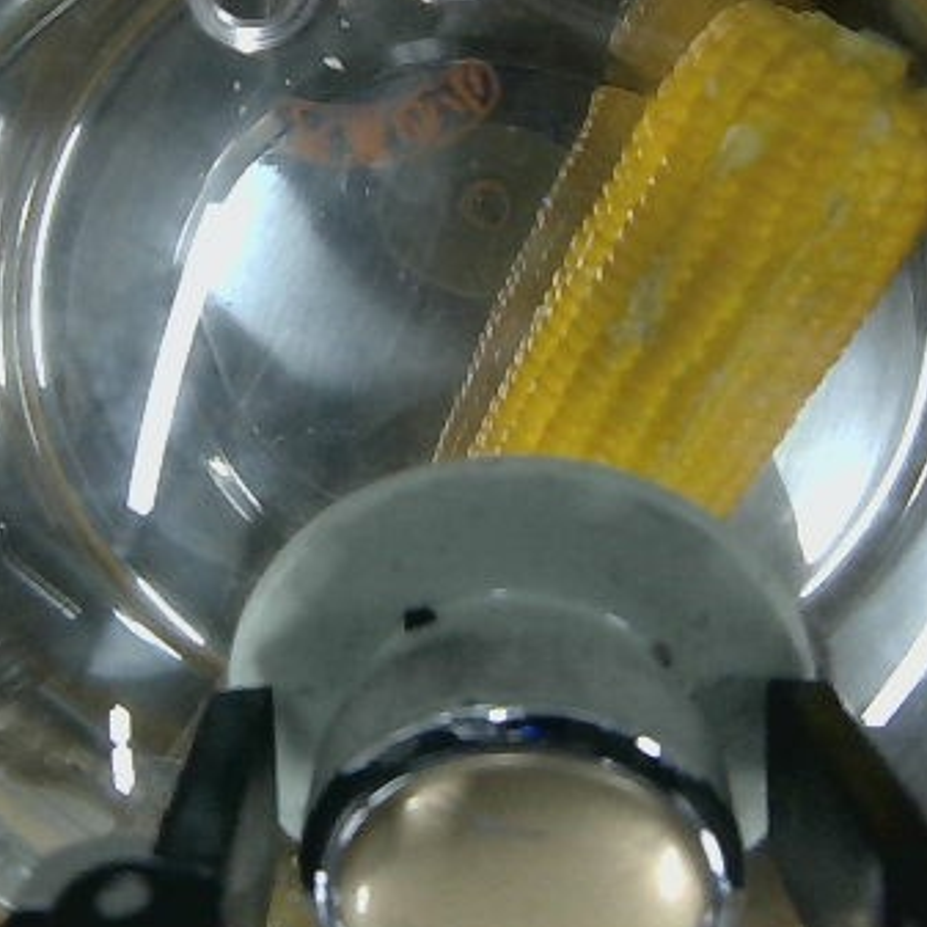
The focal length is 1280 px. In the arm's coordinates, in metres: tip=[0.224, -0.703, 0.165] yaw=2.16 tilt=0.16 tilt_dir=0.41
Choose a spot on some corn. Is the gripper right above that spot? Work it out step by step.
Corn: at (782, 174)
Spot straight below the gripper: (517, 746)
Offset right in the image ≈ 0.046 m
Offset up in the image ≈ 0.060 m
Image right, in the arm's axes = (cos(yaw), sin(yaw)) = (cos(2.16), sin(2.16)) = (-0.556, 0.831)
Image up, in the arm's axes = (-sin(yaw), cos(yaw)) = (-0.831, -0.556)
Move = offset right · image right + offset up · image up = 0.046 · (-0.556, 0.831) + 0.060 · (-0.831, -0.556) = (-0.075, 0.005) m
Goal = tip + move = (0.224, -0.703) + (-0.075, 0.005) = (0.149, -0.698) m
Length of the move = √((-0.075)² + 0.005²) = 0.075 m
Lined up (within 0.02 m)? 0.075 ≥ 0.02, so no
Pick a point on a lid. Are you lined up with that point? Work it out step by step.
Lid: at (133, 149)
Spot straight below the gripper: (517, 746)
Offset right in the image ≈ -0.073 m
Offset up in the image ≈ 0.057 m
Image right, in the arm's axes = (cos(yaw), sin(yaw)) = (cos(2.16), sin(2.16)) = (-0.556, 0.831)
Image up, in the arm's axes = (-sin(yaw), cos(yaw)) = (-0.831, -0.556)
Move = offset right · image right + offset up · image up = -0.073 · (-0.556, 0.831) + 0.057 · (-0.831, -0.556) = (-0.007, -0.092) m
Goal = tip + move = (0.224, -0.703) + (-0.007, -0.092) = (0.217, -0.795) m
Length of the move = √((-0.007)² + (-0.092)²) = 0.092 m
Lined up (within 0.02 m)? 0.092 ≥ 0.02, so no
